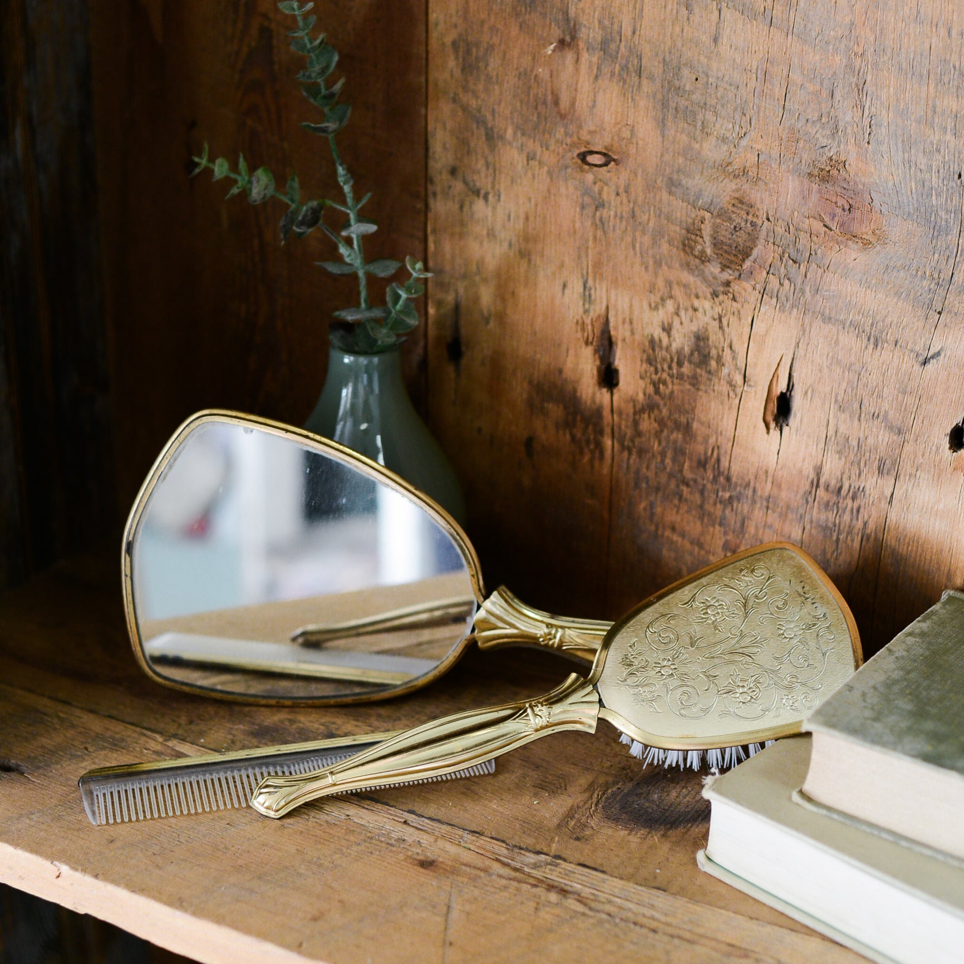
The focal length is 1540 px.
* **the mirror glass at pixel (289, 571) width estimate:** 12.7 cm
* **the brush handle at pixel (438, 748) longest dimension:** 12.1 cm
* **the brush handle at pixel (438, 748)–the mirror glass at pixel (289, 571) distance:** 9.4 cm
